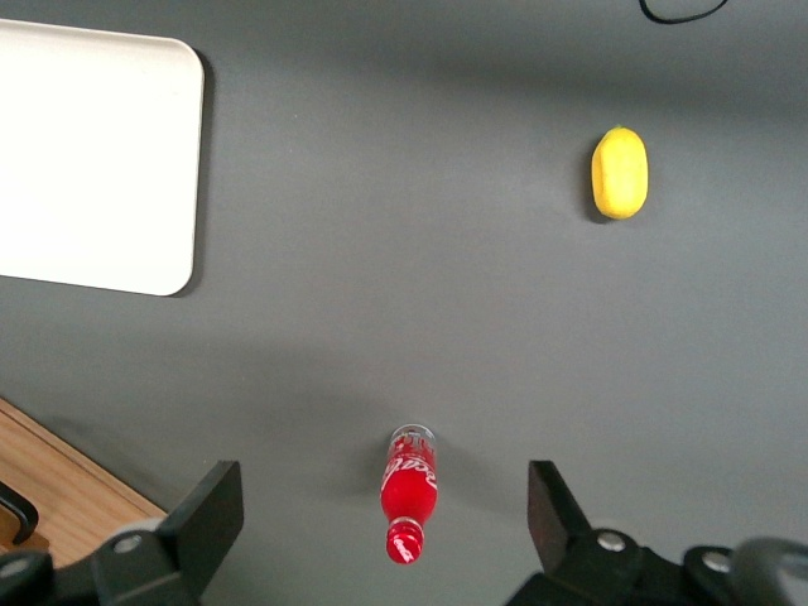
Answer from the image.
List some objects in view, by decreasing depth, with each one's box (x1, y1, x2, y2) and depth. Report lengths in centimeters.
white tray: [0, 20, 203, 295], 50.7 cm
wooden drawer box: [0, 399, 165, 567], 49.8 cm
yellow mango: [592, 126, 648, 220], 46.3 cm
red coca-cola bottle: [380, 424, 438, 564], 41.5 cm

